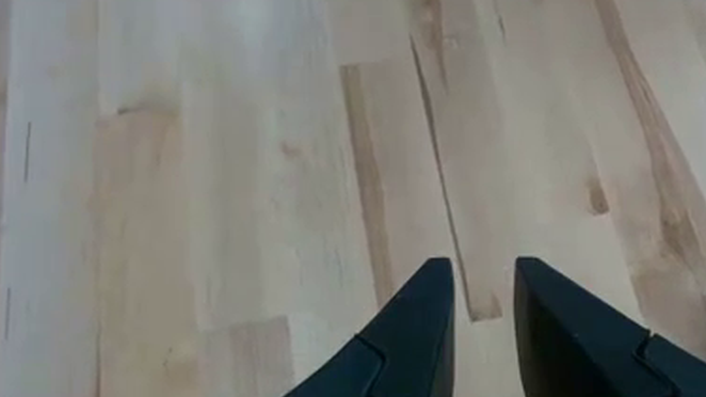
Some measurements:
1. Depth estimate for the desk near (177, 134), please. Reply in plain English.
The z-distance from the camera to the desk near (177, 134) is 341 mm.
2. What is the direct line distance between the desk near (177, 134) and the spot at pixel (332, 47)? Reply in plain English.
The estimated distance from the spot at pixel (332, 47) to the desk near (177, 134) is 97 mm.
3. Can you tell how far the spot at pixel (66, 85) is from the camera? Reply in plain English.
From the viewpoint of this photo, the spot at pixel (66, 85) is 354 mm away.
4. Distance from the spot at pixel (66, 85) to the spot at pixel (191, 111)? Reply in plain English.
Going straight from the spot at pixel (191, 111) to the spot at pixel (66, 85) covers 69 mm.
